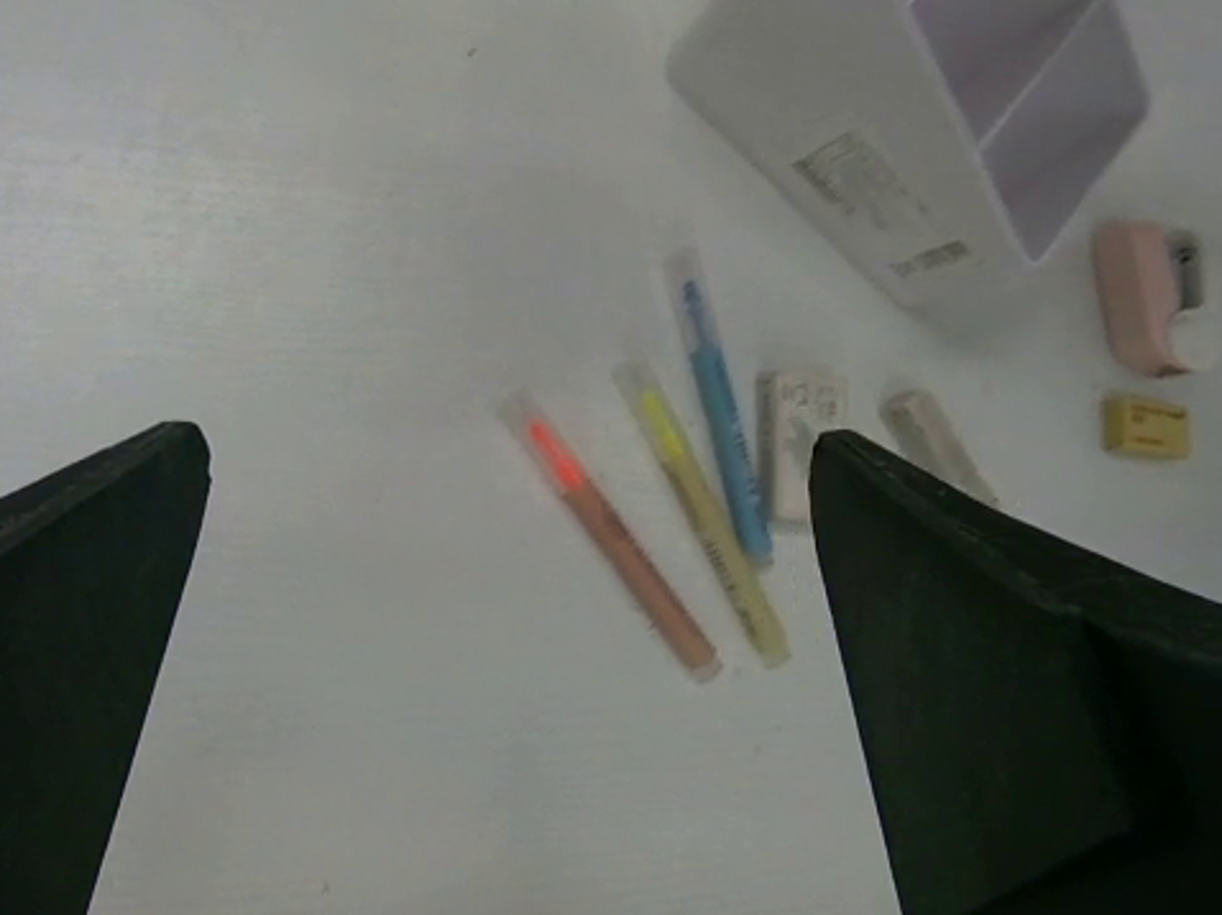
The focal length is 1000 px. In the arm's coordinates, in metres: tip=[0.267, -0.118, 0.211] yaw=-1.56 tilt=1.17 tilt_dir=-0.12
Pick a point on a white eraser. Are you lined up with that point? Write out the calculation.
White eraser: pixel (801, 399)
Where the gripper would land, going straight down: (354, 531)
Offset right in the image ≈ 0.155 m
Offset up in the image ≈ 0.048 m
Image right, in the arm's axes = (cos(yaw), sin(yaw)) = (cos(-1.56), sin(-1.56)) = (0.011, -1.000)
Image up, in the arm's axes = (-sin(yaw), cos(yaw)) = (1.000, 0.011)
Move = offset right × image right + offset up × image up = 0.155 × (0.011, -1.000) + 0.048 × (1.000, 0.011) = (0.050, -0.154) m
Goal = tip + move = (0.267, -0.118) + (0.050, -0.154) = (0.317, -0.272) m
Distance to move = √(0.050² + (-0.154)²) = 0.162 m
Lined up (within 0.02 m)? 0.162 ≥ 0.02, so no
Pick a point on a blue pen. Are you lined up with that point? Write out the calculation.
Blue pen: pixel (694, 315)
Where the gripper would land, going straight down: (354, 531)
Offset right in the image ≈ 0.120 m
Offset up in the image ≈ 0.081 m
Image right, in the arm's axes = (cos(yaw), sin(yaw)) = (cos(-1.56), sin(-1.56)) = (0.011, -1.000)
Image up, in the arm's axes = (-sin(yaw), cos(yaw)) = (1.000, 0.011)
Move = offset right × image right + offset up × image up = 0.120 × (0.011, -1.000) + 0.081 × (1.000, 0.011) = (0.082, -0.119) m
Goal = tip + move = (0.267, -0.118) + (0.082, -0.119) = (0.349, -0.237) m
Distance to move = √(0.082² + (-0.119)²) = 0.145 m
Lined up (within 0.02 m)? 0.145 ≥ 0.02, so no
